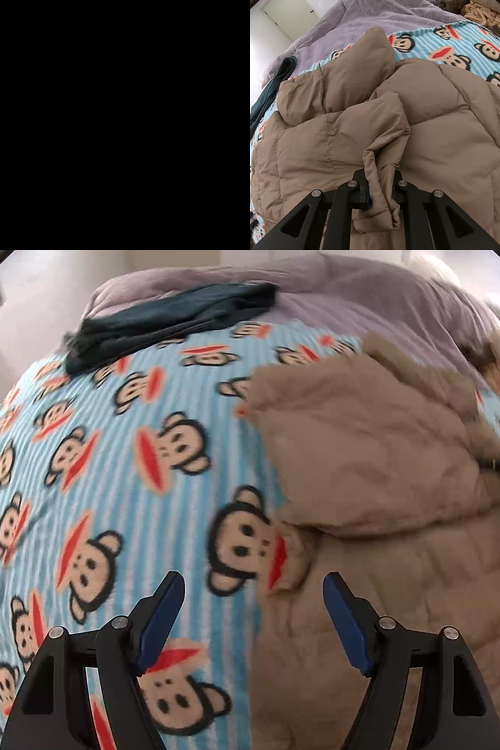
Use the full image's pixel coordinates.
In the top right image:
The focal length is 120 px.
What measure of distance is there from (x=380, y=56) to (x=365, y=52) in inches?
0.76

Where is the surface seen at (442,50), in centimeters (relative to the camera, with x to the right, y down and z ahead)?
(12.8, -14.4, 16.5)

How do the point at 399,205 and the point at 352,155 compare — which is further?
the point at 352,155

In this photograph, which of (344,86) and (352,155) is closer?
(352,155)

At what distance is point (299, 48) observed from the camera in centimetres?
43.5

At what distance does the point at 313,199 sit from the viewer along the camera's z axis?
0.181 feet

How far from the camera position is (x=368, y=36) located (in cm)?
12.6

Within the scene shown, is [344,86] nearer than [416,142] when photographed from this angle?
No

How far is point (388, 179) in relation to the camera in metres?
0.077

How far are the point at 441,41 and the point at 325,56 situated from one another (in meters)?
0.308

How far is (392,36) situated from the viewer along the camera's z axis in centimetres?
21.4

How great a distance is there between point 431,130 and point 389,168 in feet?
0.163

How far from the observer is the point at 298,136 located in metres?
0.128

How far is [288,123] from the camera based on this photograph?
0.155m

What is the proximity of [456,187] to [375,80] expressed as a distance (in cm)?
13.2

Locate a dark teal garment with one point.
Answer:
[268, 96]

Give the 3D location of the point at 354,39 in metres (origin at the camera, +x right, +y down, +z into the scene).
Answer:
(-0.063, -0.253, 0.279)

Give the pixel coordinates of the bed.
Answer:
[361,21]

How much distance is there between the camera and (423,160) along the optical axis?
0.294 ft
